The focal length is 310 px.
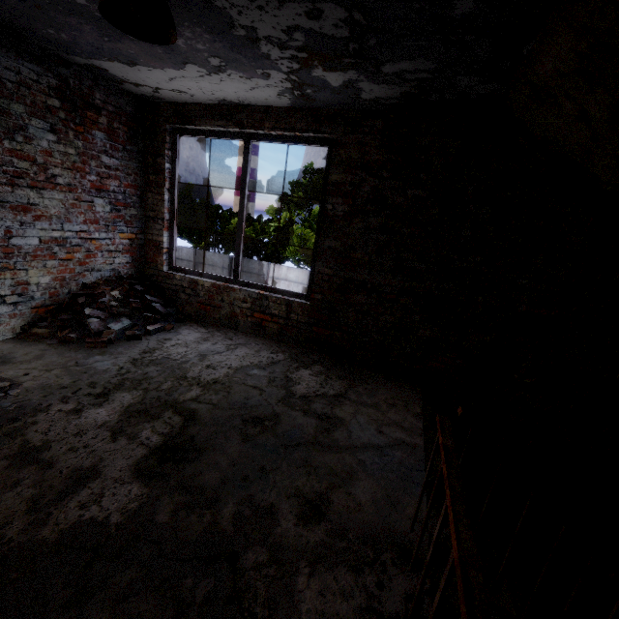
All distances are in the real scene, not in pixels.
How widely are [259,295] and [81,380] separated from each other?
240 cm

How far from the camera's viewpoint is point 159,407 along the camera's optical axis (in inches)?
110

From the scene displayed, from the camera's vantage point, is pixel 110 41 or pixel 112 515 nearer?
pixel 112 515

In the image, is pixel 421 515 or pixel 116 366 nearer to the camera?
pixel 421 515

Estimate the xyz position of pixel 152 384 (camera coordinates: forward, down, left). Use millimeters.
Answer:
(3145, 762, 1597)

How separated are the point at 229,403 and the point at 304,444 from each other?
0.87 meters

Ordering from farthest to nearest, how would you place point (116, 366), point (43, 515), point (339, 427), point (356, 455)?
point (116, 366), point (339, 427), point (356, 455), point (43, 515)

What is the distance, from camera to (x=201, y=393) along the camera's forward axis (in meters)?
3.12

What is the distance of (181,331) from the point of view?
460 centimetres

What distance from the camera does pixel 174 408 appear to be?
9.26 ft

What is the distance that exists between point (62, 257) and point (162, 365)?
6.72 feet

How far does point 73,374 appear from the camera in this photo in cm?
311

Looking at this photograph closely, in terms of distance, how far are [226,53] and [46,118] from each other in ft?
7.57

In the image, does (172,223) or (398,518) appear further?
(172,223)

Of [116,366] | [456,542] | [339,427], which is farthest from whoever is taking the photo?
[116,366]

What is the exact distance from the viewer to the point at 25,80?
129 inches

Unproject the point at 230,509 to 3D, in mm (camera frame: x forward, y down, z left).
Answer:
(1940, 1252, 494)

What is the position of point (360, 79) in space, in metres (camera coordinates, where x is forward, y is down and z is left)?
(3.02, -2.24, -0.50)

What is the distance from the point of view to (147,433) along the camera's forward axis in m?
2.47

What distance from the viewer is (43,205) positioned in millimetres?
3672

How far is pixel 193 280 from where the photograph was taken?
16.4ft

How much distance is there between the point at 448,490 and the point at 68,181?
5014 mm

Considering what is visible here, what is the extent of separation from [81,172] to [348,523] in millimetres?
4911
